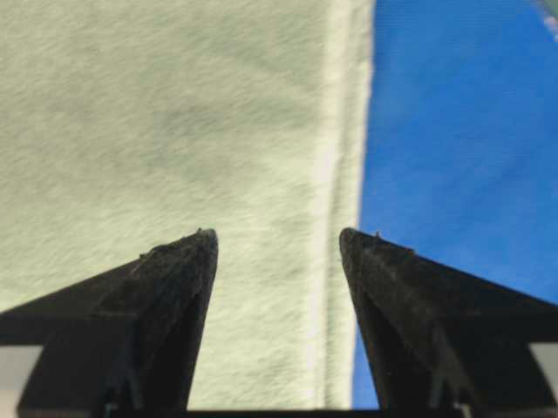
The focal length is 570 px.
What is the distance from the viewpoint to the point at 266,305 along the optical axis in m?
0.257

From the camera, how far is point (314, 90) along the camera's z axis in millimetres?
249

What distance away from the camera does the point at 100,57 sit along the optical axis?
0.776 feet

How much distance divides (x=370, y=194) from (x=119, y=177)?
0.112 metres

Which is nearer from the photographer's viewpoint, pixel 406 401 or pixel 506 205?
pixel 406 401

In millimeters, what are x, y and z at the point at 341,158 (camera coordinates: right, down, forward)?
(30, -26, 255)

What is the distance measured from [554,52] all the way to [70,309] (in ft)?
0.834

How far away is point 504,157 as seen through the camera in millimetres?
266

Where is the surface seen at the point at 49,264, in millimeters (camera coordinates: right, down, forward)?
(-98, 20, 244)

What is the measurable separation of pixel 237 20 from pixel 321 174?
0.076 metres

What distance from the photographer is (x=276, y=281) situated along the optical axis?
10.12 inches

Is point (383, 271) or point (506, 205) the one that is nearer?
point (383, 271)

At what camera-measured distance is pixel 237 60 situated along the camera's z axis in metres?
0.243

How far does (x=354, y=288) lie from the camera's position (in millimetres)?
149

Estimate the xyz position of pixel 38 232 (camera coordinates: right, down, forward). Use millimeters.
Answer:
(-101, 6, 243)

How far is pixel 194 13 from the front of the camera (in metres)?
0.239

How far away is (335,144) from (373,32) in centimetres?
5.2

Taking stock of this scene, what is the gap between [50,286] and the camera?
0.805 ft

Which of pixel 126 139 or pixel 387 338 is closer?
pixel 387 338

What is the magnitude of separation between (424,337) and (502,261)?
0.192m
